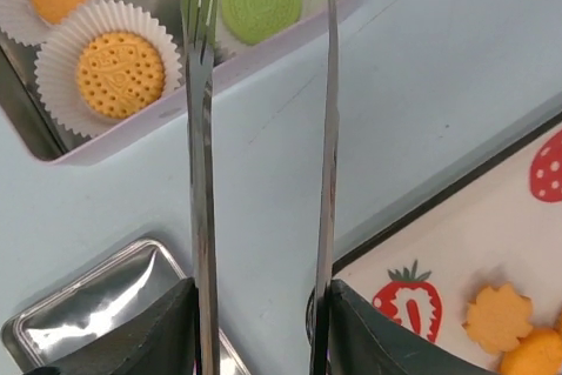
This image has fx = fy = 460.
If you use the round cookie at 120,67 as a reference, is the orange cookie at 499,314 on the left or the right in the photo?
Right.

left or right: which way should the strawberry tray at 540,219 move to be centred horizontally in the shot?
Left.

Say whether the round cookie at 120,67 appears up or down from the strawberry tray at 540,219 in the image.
Up.

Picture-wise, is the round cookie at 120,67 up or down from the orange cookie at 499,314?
Up.

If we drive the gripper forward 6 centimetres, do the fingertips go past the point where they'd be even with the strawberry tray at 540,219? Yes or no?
No.

